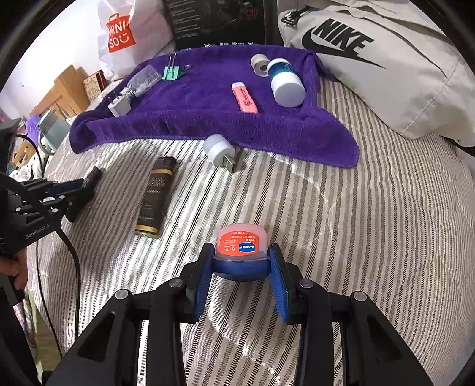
Prompt: What width must the gripper clear to close on the USB light?
Response: 2.2 centimeters.

Prompt: Which one is farther, camera-wise: the USB light or the small balm jar?
A. the USB light
B. the small balm jar
Response: A

Prompt: What's the straight distance from the USB light located at (219, 151) over to the dark bottle located at (156, 199)?
A. 29.4 centimeters
B. 6.8 centimeters
C. 14.1 centimeters
Response: B

